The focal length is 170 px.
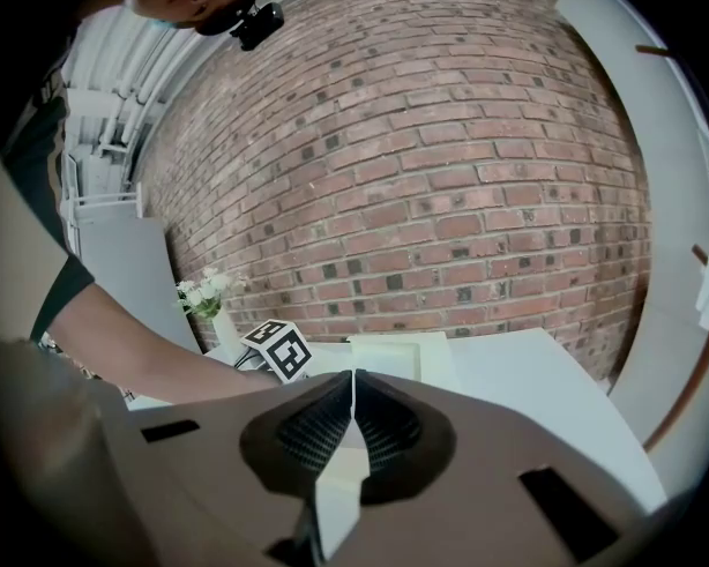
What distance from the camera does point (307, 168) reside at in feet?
1.411

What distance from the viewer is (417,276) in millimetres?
425

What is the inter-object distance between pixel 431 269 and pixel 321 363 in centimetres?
37.4

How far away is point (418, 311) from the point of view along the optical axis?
1.470 feet

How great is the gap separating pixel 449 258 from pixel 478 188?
0.597ft

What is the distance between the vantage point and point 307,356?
0.231 meters

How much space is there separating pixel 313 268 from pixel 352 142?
363 millimetres

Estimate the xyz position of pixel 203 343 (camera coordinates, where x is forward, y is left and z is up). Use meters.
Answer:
(0.869, 0.945, -0.377)

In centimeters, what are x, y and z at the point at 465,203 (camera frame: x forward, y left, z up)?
(34.6, -26.0, 18.7)

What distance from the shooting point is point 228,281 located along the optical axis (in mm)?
479

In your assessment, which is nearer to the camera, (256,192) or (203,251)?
(256,192)

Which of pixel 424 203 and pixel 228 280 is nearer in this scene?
pixel 424 203

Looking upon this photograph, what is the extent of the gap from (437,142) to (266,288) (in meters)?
0.673

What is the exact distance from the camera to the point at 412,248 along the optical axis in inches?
16.23

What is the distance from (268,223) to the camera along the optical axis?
0.514 m

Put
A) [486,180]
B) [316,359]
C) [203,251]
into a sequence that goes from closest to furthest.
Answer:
[486,180]
[316,359]
[203,251]

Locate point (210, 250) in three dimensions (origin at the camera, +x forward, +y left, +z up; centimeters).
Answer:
(63.8, 63.2, 14.6)

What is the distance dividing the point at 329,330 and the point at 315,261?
224 millimetres

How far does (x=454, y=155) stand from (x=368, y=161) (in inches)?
8.19

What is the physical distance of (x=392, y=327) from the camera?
48.2 centimetres

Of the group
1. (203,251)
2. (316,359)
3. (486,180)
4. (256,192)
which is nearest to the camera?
(486,180)

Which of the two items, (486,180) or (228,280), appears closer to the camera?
(486,180)

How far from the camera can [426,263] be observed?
16.17 inches
